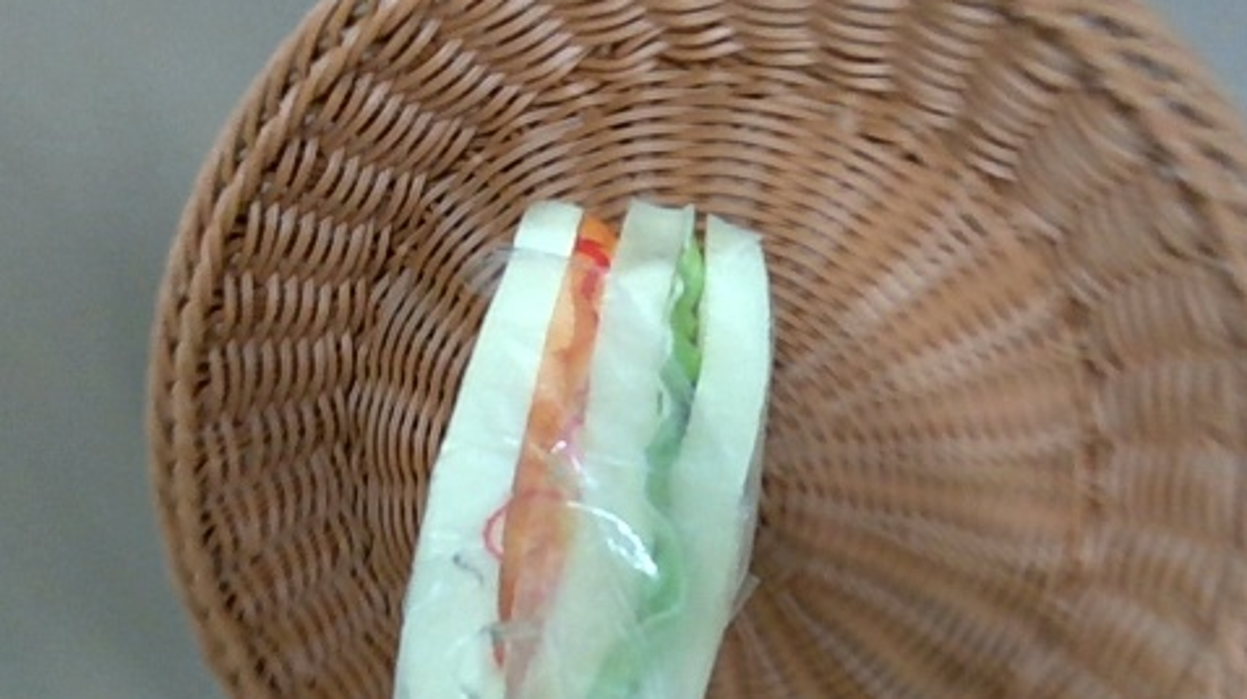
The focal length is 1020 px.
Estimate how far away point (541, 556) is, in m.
0.133
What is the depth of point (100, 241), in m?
0.330
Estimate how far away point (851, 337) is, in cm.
27.8
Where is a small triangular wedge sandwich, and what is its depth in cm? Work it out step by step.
Pixel: (593, 645)
Endpoints: (406, 605), (712, 669)
Span in the image = sqrt((712 - 406)^2 + (669 - 605)^2) = 313 px
True span: about 4.1 cm
Depth = focal length * true span / span in the image = 1020 * 4.1 / 313 = 13.4 cm
